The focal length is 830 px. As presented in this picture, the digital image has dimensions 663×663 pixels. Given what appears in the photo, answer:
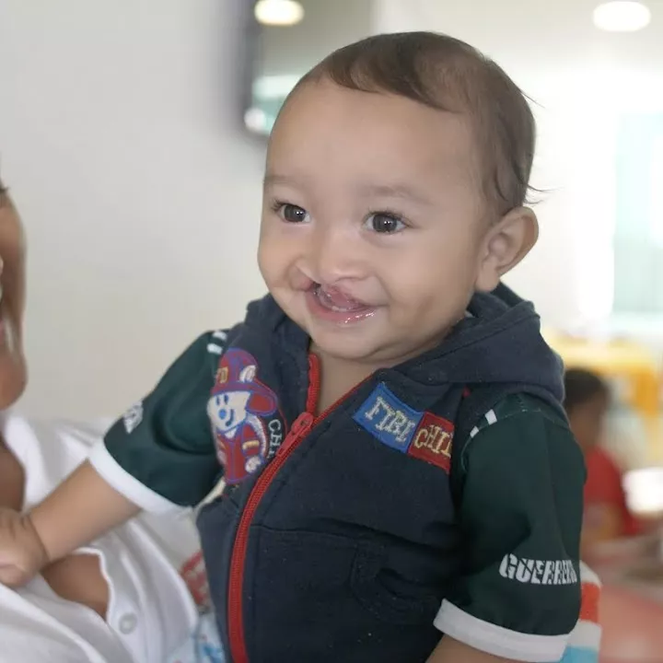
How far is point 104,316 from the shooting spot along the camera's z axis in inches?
59.8

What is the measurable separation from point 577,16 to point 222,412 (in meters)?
1.66

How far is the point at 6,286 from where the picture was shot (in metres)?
0.86

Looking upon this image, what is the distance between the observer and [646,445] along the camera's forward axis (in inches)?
79.4

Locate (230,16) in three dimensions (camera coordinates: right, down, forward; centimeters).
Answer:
(-19, -60, 158)

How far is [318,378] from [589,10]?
65.1 inches

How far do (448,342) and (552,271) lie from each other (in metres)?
1.42

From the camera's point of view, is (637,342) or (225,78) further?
(637,342)

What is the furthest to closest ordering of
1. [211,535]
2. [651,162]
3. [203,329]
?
[651,162], [203,329], [211,535]

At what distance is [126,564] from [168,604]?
0.05 metres

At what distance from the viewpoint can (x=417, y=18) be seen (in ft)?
5.91

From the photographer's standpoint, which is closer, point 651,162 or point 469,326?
point 469,326

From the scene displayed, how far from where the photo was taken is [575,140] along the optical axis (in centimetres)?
207

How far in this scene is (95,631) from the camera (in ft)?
2.29

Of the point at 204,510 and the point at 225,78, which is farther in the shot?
the point at 225,78

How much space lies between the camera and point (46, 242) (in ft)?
4.73

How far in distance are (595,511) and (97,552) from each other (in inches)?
45.1

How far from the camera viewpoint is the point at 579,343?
2.10 metres

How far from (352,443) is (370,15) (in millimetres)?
1266

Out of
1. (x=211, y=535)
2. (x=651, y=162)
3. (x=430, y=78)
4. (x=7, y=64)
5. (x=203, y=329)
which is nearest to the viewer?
(x=430, y=78)

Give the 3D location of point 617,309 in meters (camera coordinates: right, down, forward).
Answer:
(0.76, -0.06, 2.22)

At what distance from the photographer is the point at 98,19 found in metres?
1.46

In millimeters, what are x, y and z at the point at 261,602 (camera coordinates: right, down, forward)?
(-53, 205, 627)
